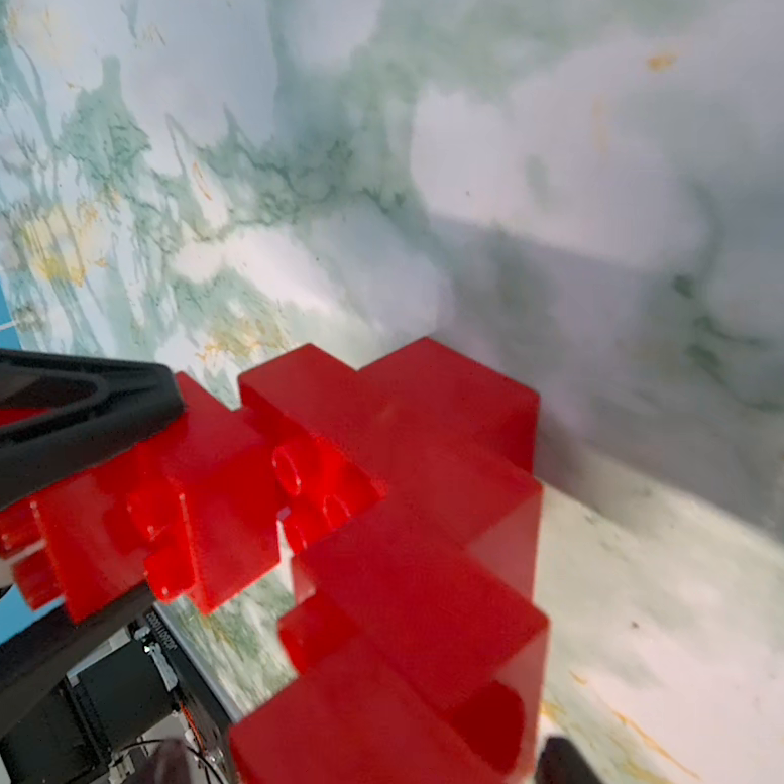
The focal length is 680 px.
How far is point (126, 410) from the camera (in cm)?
12.5
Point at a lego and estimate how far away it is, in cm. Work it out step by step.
Position in the image: (392, 587)
Endpoints: (297, 556), (541, 686)
Apparent size = √((541 − 297)² + (686 − 556)²) = 276 px
Real size ≈ 3.6 cm
Depth = focal length × real size / apparent size = 680 × 3.6 / 276 = 8.9 cm
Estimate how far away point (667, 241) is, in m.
0.094
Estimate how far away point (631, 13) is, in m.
0.087
